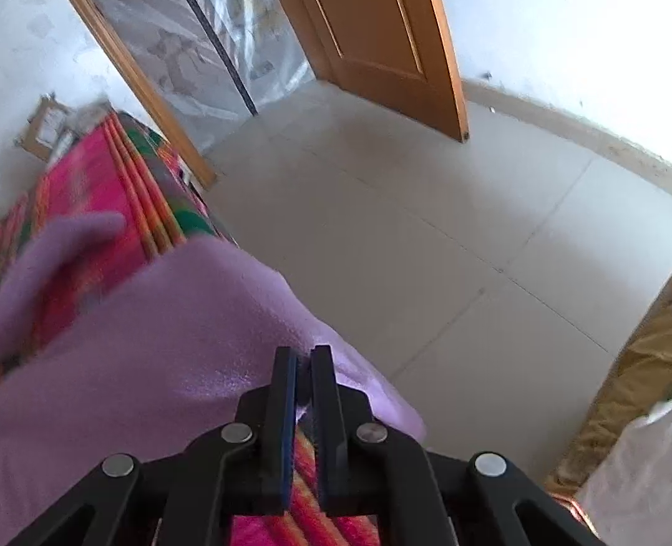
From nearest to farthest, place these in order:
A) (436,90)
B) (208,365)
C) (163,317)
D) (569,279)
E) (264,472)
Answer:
(264,472) < (208,365) < (163,317) < (569,279) < (436,90)

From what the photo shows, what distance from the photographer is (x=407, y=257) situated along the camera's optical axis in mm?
1053

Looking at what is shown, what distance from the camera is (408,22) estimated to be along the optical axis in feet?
3.27

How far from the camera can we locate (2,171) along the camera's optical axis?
101.6 centimetres

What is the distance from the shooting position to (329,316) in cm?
103.1

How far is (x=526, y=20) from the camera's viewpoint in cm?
89.3

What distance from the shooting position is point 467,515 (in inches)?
2.47

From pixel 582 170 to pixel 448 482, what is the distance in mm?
1248

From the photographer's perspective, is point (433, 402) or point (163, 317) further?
point (433, 402)

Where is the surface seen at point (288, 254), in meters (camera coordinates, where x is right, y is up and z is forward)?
(-0.151, 0.059, 1.214)

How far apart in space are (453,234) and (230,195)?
3.061 feet

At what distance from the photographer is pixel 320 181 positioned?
1375 mm

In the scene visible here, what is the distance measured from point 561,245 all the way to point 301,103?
141.8cm

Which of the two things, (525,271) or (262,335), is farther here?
(525,271)

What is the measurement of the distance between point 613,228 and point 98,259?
1137 mm

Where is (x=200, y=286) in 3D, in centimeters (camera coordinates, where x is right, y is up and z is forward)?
(-6.8, -0.7, 18.4)

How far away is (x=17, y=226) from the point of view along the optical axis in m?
0.41

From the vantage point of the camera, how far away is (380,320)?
0.97 m

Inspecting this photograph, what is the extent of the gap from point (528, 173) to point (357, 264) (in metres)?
0.61

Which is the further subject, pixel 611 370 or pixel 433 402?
pixel 433 402

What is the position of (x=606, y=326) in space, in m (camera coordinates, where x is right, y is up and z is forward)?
(0.643, -0.132, 0.736)

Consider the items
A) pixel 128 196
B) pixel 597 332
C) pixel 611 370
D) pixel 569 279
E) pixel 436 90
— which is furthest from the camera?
pixel 436 90

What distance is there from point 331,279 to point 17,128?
4.241ft
